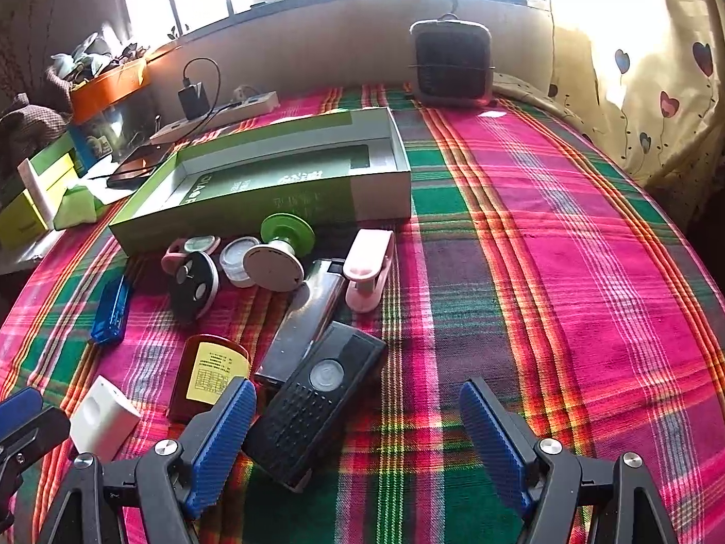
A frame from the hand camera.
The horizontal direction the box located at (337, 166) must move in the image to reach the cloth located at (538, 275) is right.
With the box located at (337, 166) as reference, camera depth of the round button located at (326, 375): closer.
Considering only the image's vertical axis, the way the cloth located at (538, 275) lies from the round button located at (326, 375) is up.
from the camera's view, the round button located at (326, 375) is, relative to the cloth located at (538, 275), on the left.
